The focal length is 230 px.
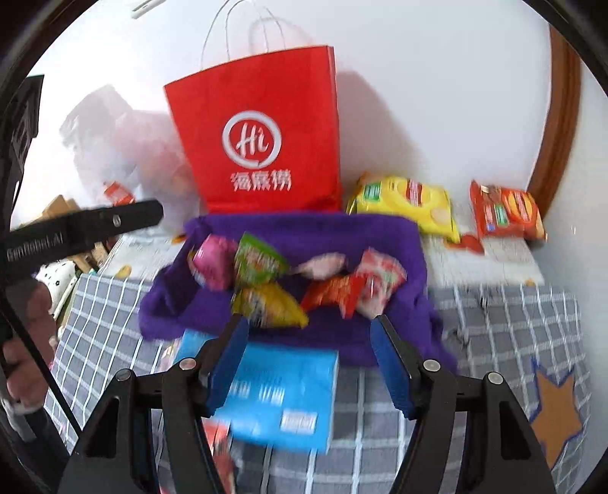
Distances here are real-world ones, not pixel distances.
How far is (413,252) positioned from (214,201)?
321 millimetres

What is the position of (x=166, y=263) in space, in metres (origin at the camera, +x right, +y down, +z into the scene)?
(-0.249, 0.010, 0.355)

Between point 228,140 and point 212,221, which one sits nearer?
point 228,140

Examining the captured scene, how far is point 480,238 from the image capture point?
1.097 ft

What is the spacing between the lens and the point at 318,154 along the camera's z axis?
28.1cm

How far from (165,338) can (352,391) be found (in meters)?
0.235

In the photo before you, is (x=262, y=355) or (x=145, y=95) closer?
(x=262, y=355)

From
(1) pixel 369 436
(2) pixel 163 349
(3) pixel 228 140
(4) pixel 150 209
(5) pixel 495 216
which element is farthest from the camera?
(5) pixel 495 216

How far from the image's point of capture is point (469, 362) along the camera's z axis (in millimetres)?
198

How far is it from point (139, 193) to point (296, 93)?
289mm

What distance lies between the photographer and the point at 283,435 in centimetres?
14.0

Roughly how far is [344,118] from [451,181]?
24.5 centimetres

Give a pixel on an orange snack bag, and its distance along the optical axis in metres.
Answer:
[505, 217], 0.313 metres

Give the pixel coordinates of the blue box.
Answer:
[281, 395]

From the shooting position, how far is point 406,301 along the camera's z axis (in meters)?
0.239

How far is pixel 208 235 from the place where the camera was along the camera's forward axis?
0.359m

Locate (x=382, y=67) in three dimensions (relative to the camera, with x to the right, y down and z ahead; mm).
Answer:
(115, -300, 264)

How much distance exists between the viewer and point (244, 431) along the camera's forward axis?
14.2 centimetres

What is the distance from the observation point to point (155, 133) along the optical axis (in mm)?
298

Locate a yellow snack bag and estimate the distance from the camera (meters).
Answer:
(403, 205), 0.339 meters
